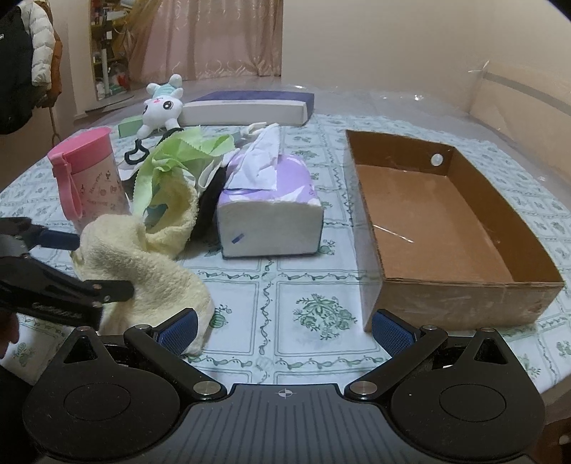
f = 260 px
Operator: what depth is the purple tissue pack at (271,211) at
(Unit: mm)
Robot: 239 mm
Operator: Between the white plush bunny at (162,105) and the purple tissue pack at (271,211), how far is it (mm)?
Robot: 554 mm
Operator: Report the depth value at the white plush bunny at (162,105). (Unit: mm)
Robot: 571 mm
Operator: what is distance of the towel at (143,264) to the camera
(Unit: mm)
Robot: 195 mm
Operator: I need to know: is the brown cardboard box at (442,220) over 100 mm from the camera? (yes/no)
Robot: yes
